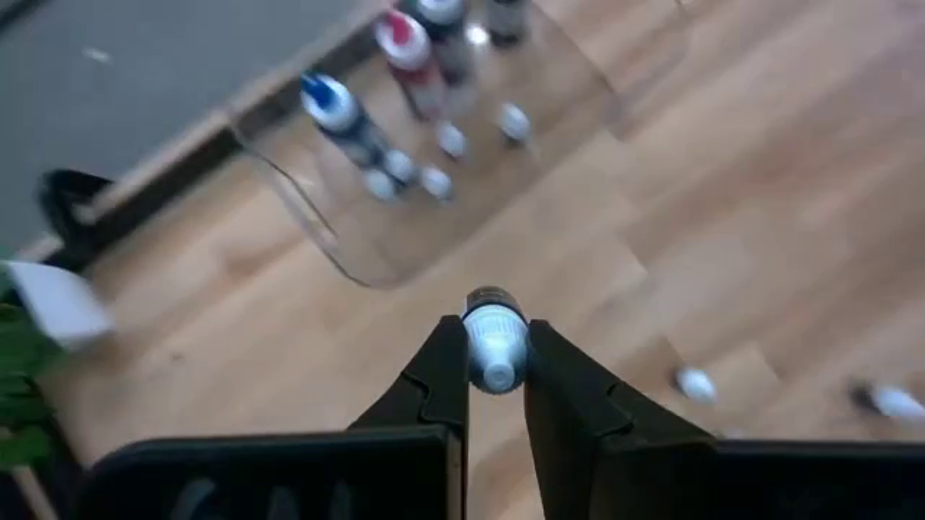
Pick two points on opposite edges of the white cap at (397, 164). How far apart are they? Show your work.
Physical size ≈ 2.6 cm
Edge pixels: (384, 156), (415, 175)
Size in the image = √((415 − 384)² + (175 − 156)²) = 36 px
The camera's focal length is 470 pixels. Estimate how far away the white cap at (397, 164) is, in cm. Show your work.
Depth = focal length × physical size ÷ size in the image = 470 × 2.6 ÷ 36 = 33.9 cm
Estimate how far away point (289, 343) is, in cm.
37.9
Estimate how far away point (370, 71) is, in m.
0.393
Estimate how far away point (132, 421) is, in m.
0.385
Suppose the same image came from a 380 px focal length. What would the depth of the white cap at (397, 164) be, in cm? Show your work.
Depth = focal length × physical size ÷ size in the image = 380 × 2.6 ÷ 36 = 27.4 cm
